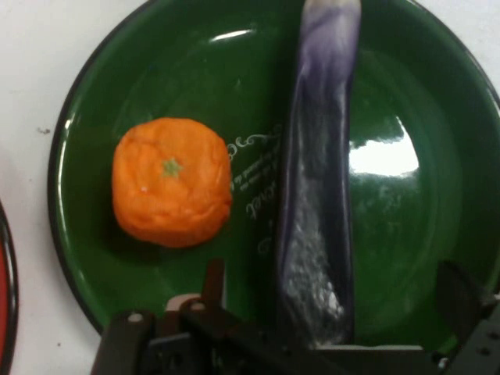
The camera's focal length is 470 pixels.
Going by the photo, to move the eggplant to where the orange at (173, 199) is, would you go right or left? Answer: left
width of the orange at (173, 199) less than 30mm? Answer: nope
